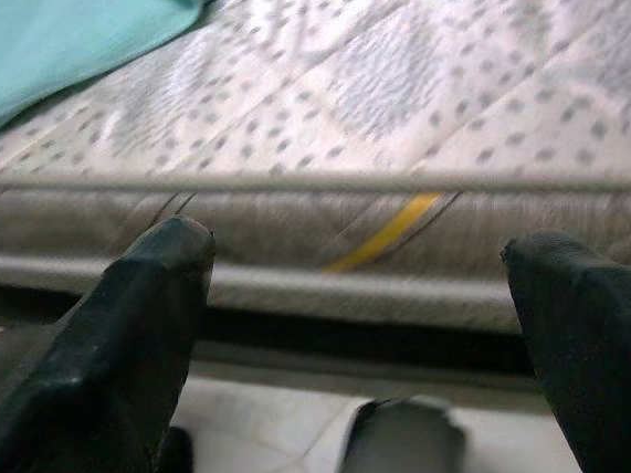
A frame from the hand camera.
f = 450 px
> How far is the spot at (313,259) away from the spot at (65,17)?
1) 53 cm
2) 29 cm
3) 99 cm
2)
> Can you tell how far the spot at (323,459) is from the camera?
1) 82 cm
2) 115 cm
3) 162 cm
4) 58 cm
4)
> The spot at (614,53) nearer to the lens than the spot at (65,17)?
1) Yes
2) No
1)
